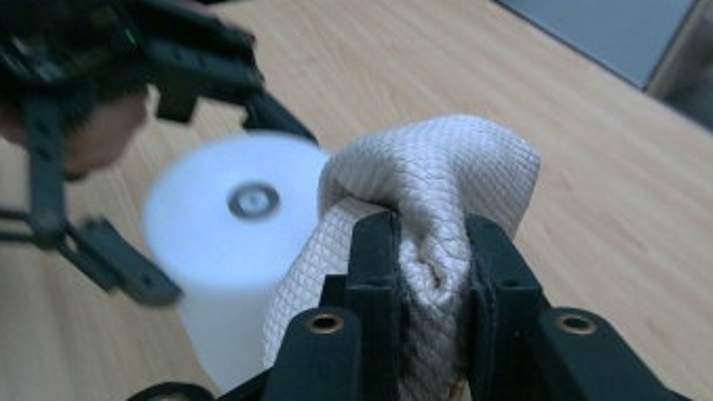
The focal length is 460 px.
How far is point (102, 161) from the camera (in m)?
0.210
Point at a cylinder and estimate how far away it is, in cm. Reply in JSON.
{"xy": [226, 250], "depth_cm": 16.1}
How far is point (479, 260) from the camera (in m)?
0.084
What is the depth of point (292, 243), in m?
0.165
